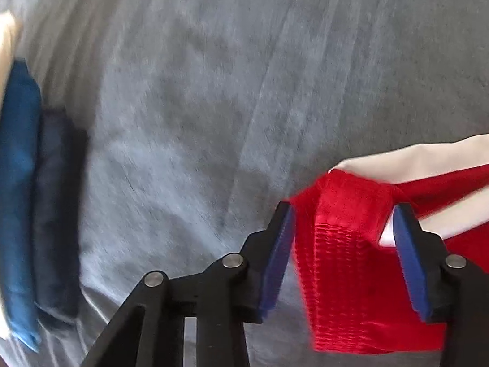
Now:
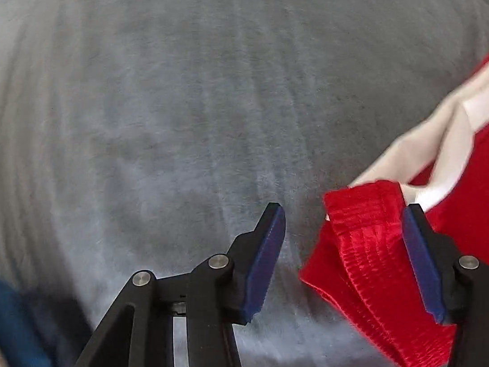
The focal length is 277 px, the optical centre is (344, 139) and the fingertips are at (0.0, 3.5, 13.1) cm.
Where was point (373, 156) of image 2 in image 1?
[391, 147]
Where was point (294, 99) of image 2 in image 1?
[351, 70]
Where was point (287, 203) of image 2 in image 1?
[303, 143]
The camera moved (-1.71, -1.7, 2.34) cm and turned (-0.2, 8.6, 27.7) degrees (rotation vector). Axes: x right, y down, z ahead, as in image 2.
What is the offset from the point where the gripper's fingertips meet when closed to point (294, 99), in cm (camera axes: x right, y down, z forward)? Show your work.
Match in image 1: (351, 70)
Lens distortion: small
With the camera's turn undone = (351, 70) rotated by (0.2, -8.6, -27.7) degrees = (277, 83)
Shift in x = 277 − 294 = -17 px
Pixels from centre = 277 − 344 = -67 px
Depth = (focal length × move right − pixels from centre × move ahead) ÷ shift = (277 × (-1.71) − (-67) × 2.34) ÷ (-17) = (-473.67 − (-156.78)) ÷ (-17) = -316.89 ÷ (-17) = 18.6 cm
Right of the camera = (x − centre x) × depth ÷ focal length = (294 − 344) × 18.6 ÷ 277 = -3.4 cm
Down from the camera = (y − centre y) × depth ÷ focal length = (99 − 139) × 18.6 ÷ 277 = -2.7 cm
Offset = (right, down, depth) − fingertips = (-3.4, -2.7, 18.6) − (0.0, 3.5, 13.1) = (-3.4, -6.2, 5.5) cm
Between the fingers? no
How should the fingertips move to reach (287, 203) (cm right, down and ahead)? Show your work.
Match in image 1: (303, 143)
Lens distortion: small
With the camera's turn undone = (303, 143) rotated by (0.2, -8.6, -27.7) degrees = (268, 171)
Shift in y = 171 − 203 = -32 px
Pixels from centre = 171 − 139 = 32 px
Depth = (focal length × move down − pixels from centre × move ahead) ÷ shift = (277 × (-1.7) − 32 × 2.34) ÷ (-32) = (-470.9 − 74.88) ÷ (-32) = -545.78 ÷ (-32) = 17.1 cm
Right of the camera ≈ -3.7 cm
Down from the camera ≈ 4.1 cm
Offset = (right, down, depth) − fingertips = (-3.7, 4.1, 17.1) − (0.0, 3.5, 13.1) = (-3.7, 0.6, 4.0) cm
Between the fingers? no
